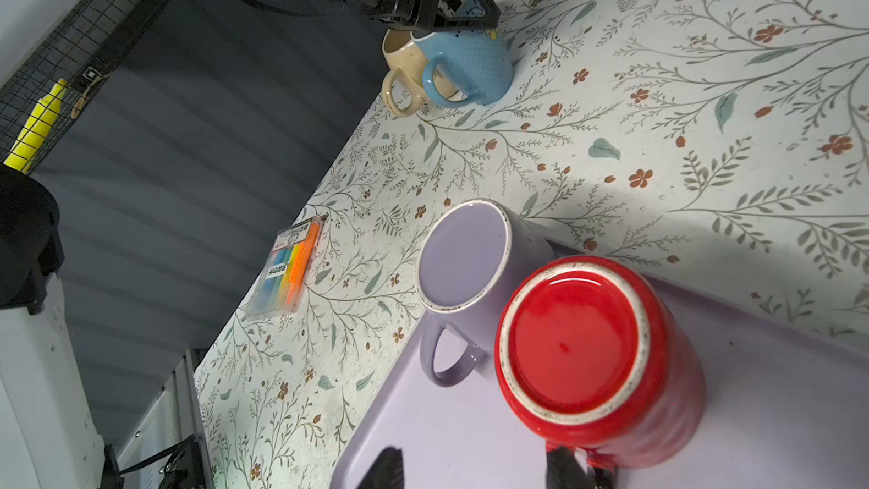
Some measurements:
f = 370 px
> If a robot cleared objects in order of distance from the camera, farthest first, would the tan mug at 404,58 be cleared before the red mug at 602,385?
yes
> Which side of centre, left or right, is the only one the part of the lilac tray at 844,479 is present in?
right
> Under the convention that brightness falls off with distance from the lens in a depth image, which object shows up more dimly, the red mug at 602,385 or the lilac mug at 481,253?
the lilac mug
> Would a small leftward step of the gripper, as seen by the wrist camera, shrink its side-to-side gap to the red mug at 602,385?
no
> To spot the red mug at 602,385 near the end of an edge-to-edge sweep of the photo, should the sweep begin at the right or left edge?
left
> Would the lilac mug at 481,253 need a longer hook than the tan mug at 404,58 to pull it in to the camera?
no
